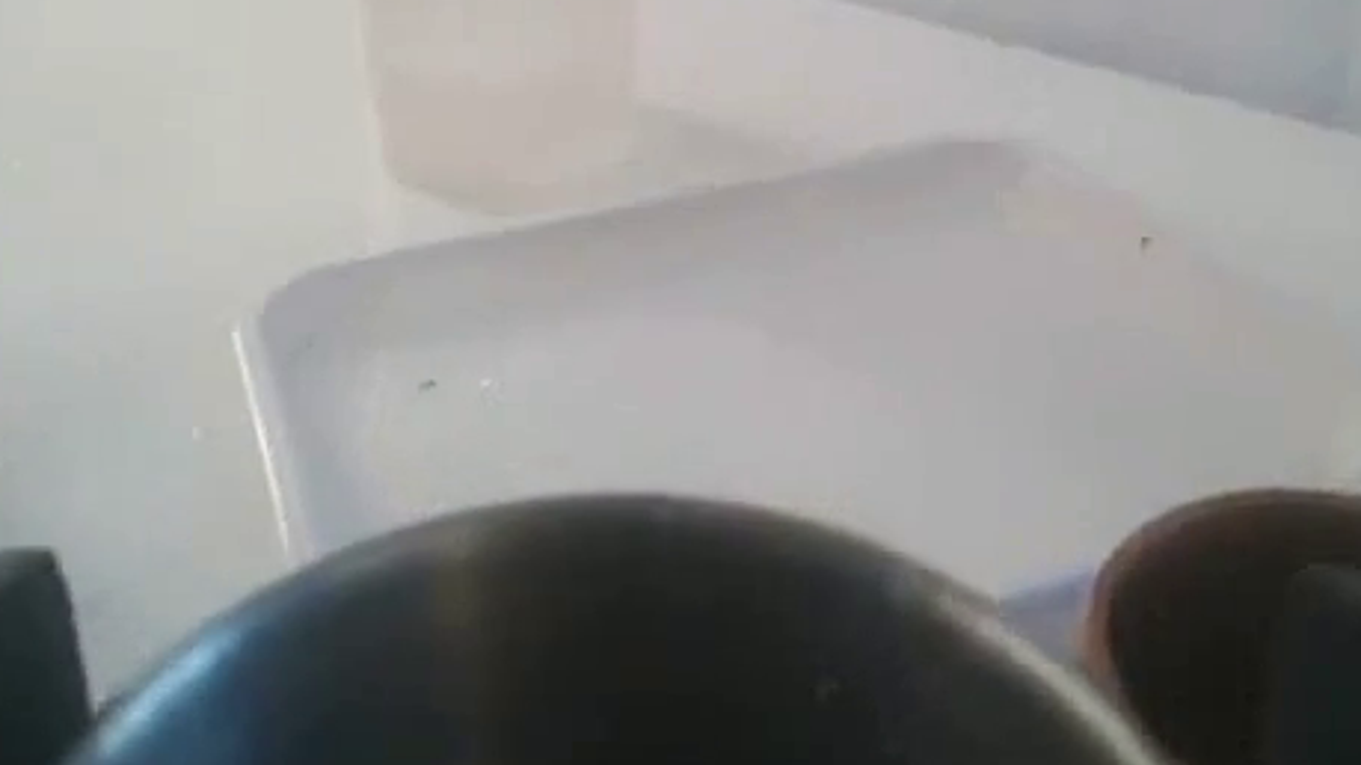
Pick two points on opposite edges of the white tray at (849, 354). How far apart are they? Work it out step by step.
Actual span ≈ 25.9 cm
Edge pixels: (281, 508), (1301, 302)
Span in pixels = √((1301 - 281)² + (508 - 302)²) = 1041 px
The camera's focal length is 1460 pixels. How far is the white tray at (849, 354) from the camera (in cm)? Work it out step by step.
Distance from the camera = focal length × actual span / span in pixels = 1460 × 25.9 / 1041 = 36.3 cm
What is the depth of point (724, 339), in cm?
37.9
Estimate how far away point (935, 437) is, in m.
0.340
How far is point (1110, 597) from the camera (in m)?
0.200
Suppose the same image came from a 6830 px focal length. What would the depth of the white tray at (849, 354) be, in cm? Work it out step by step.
Distance from the camera = focal length × actual span / span in pixels = 6830 × 25.9 / 1041 = 169.9 cm
